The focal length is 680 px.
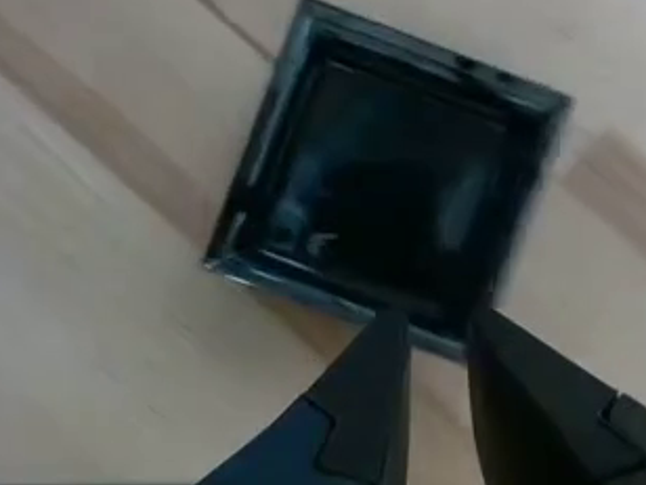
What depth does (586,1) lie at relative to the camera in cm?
15.3

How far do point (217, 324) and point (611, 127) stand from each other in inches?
4.08

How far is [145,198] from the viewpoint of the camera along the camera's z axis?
16.3 centimetres

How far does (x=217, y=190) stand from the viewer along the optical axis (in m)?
0.162

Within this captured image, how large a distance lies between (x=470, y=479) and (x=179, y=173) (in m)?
0.100

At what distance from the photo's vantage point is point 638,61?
0.501ft

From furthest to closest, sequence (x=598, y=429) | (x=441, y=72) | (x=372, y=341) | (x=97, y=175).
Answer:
(x=97, y=175) → (x=441, y=72) → (x=372, y=341) → (x=598, y=429)

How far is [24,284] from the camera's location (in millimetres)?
166

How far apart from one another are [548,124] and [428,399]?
69 mm

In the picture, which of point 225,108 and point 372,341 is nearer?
point 372,341

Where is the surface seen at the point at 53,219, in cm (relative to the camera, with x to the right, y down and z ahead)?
(-6.2, -0.5, 16.5)

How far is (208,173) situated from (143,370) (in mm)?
49

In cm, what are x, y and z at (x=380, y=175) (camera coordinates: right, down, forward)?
(1.3, -1.5, 15.1)

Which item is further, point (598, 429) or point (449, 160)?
point (449, 160)

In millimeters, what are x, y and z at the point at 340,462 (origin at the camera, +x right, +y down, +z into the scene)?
(2, 20, 61)

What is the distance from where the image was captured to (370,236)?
153 millimetres

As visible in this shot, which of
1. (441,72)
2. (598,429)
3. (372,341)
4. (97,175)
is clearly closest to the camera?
(598,429)

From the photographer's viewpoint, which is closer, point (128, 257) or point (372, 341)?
point (372, 341)

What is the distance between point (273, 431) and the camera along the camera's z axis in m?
0.068

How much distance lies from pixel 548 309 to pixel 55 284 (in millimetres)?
116

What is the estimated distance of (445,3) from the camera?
0.156 m

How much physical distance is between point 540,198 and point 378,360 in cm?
8.7

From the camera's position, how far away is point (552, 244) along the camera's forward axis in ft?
0.512
